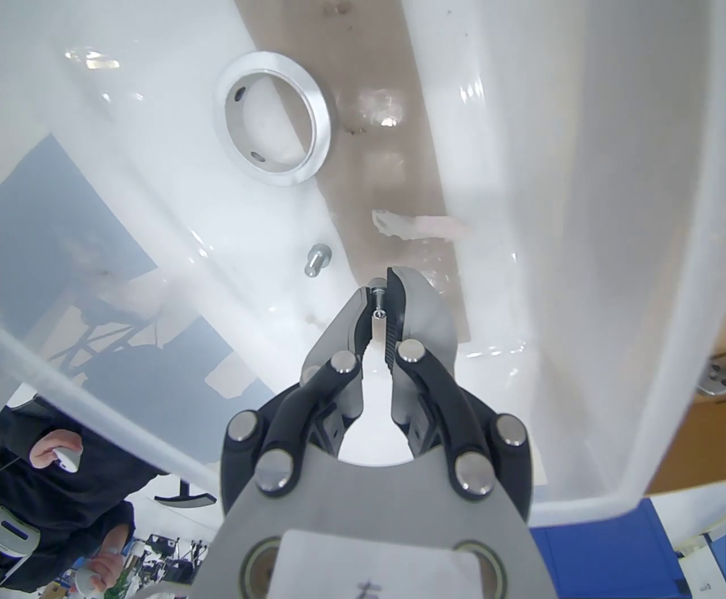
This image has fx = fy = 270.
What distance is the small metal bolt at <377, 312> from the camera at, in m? 0.125 metres.
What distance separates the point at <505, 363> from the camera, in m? 0.207 metres.
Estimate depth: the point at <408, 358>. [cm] 8.7 centimetres.
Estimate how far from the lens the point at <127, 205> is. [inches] 5.7 inches.
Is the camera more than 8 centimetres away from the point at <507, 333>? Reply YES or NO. YES.
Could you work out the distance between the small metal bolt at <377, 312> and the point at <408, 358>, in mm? 41 millimetres.
